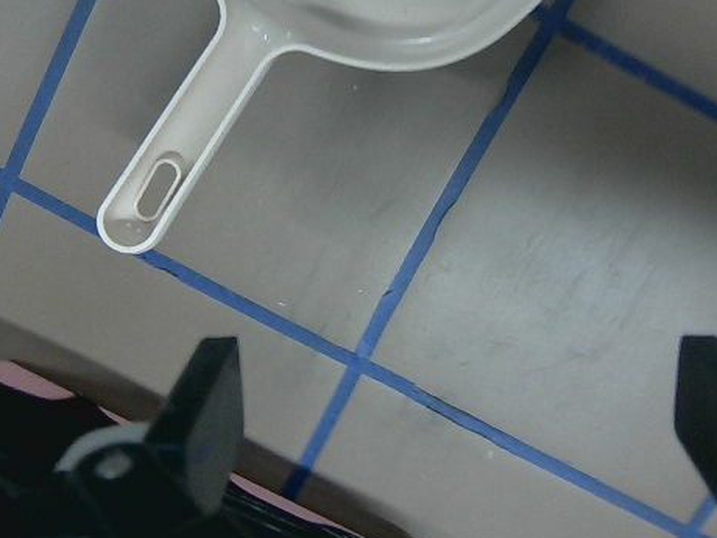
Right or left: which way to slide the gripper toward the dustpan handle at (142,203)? Left.
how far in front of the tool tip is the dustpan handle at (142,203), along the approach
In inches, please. 7.4 in.
